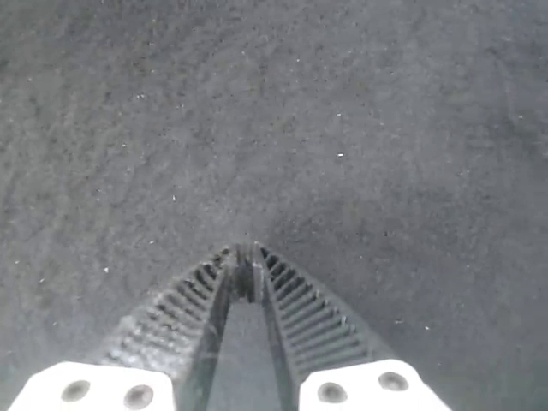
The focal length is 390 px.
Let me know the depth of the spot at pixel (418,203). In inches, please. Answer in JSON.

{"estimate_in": 5.4}

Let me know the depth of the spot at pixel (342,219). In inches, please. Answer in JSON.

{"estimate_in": 5.5}

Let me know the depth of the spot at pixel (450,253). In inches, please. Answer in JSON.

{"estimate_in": 5.3}

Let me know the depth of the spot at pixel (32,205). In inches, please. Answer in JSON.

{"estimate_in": 5.8}

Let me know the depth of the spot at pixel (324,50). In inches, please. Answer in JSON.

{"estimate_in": 5.6}

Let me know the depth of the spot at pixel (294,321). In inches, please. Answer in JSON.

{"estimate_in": 3.7}

